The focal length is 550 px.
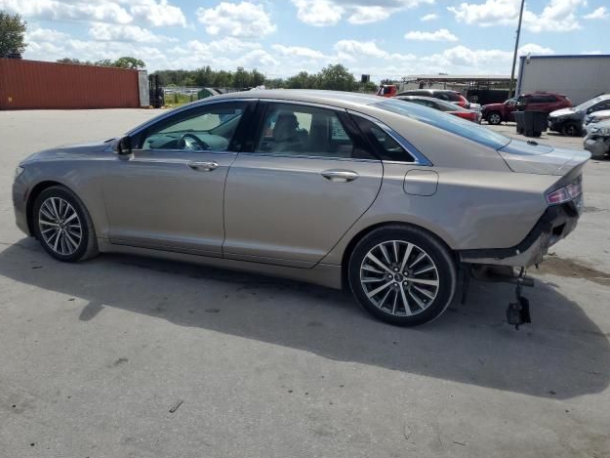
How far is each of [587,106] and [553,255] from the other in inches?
819

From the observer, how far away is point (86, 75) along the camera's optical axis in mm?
36660

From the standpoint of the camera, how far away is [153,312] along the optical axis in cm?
409

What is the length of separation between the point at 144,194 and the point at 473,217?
2649 mm

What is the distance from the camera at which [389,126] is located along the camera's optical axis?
3.91 metres

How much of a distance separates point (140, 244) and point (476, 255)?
278 cm

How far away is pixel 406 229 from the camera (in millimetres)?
3768

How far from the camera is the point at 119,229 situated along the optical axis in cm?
479

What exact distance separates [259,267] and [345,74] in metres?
64.3

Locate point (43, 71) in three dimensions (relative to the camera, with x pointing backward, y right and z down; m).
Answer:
(-33.26, -15.78, -9.48)

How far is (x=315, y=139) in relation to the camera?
13.6ft

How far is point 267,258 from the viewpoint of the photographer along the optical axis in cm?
424

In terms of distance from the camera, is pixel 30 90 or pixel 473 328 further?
pixel 30 90

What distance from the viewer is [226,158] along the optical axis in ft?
14.2

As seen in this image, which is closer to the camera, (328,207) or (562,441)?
(562,441)

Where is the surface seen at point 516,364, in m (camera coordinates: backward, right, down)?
(-3.43, 1.32, 0.85)

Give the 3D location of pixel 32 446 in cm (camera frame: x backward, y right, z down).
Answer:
(-260, -129, 103)

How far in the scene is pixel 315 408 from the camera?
294 cm

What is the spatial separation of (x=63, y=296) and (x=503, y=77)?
6262 cm

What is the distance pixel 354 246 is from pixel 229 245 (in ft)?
3.30

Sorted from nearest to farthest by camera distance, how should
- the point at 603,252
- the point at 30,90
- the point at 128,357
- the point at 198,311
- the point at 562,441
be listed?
1. the point at 562,441
2. the point at 128,357
3. the point at 198,311
4. the point at 603,252
5. the point at 30,90

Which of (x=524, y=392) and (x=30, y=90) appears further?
(x=30, y=90)

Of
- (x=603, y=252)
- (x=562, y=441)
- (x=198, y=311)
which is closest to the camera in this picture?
(x=562, y=441)
